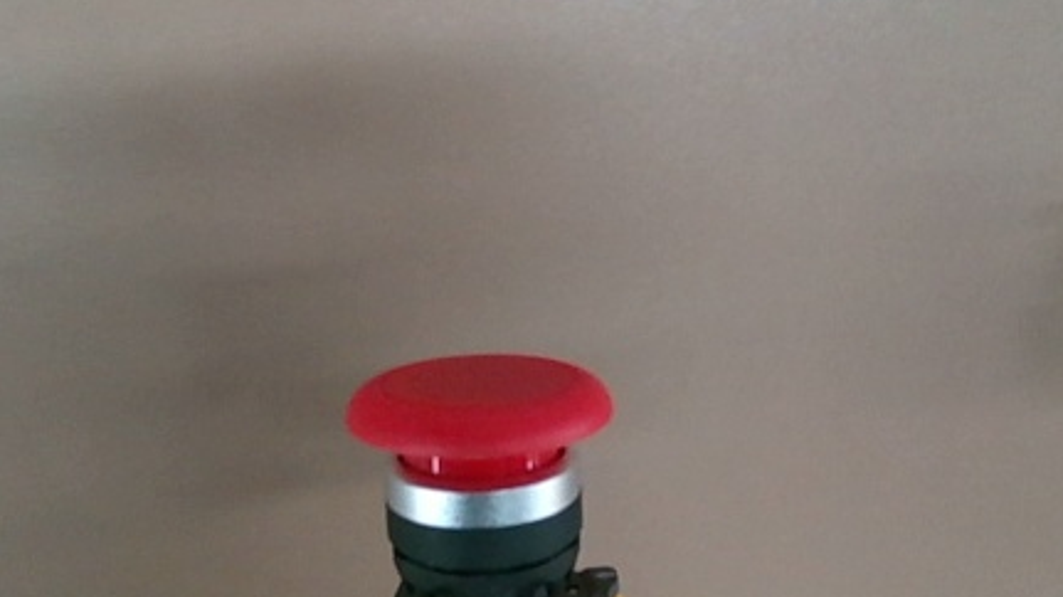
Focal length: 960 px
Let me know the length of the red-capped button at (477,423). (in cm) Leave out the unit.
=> 3.6
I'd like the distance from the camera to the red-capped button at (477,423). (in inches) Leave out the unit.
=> 5.0
